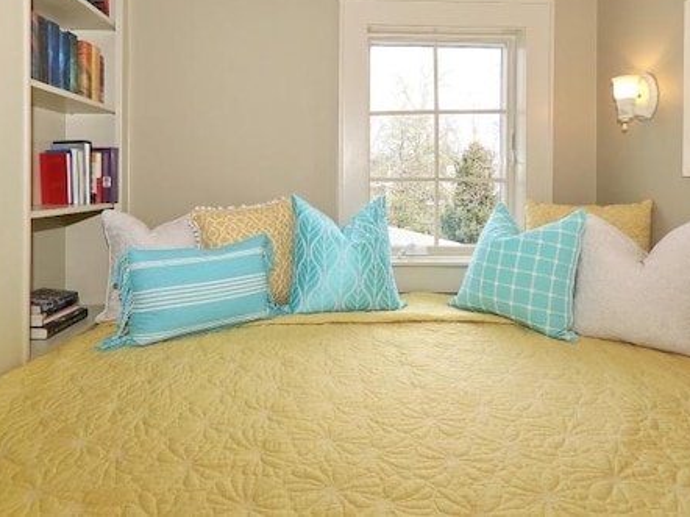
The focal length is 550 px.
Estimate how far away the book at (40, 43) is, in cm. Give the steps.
Opposite edges: (40, 15), (39, 81)
Real size: about 23.3 cm
Apparent size = sqrt((40 - 39)^2 + (81 - 15)^2) = 66 px
Distance = focal length * real size / apparent size = 550 * 23.3 / 66 = 194.2 cm
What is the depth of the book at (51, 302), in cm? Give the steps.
Opposite edges: (30, 301), (78, 299)
Real size: about 19.0 cm
Apparent size = sqrt((78 - 30)^2 + (301 - 299)^2) = 48 px
Distance = focal length * real size / apparent size = 550 * 19.0 / 48 = 217.7 cm
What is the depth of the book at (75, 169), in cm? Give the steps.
Opposite edges: (71, 140), (72, 205)
Real size: about 26.5 cm
Apparent size = sqrt((72 - 71)^2 + (205 - 140)^2) = 65 px
Distance = focal length * real size / apparent size = 550 * 26.5 / 65 = 224.2 cm
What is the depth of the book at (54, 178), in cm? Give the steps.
Opposite edges: (53, 150), (54, 206)
Real size: about 22.0 cm
Apparent size = sqrt((54 - 53)^2 + (206 - 150)^2) = 56 px
Distance = focal length * real size / apparent size = 550 * 22.0 / 56 = 216.1 cm
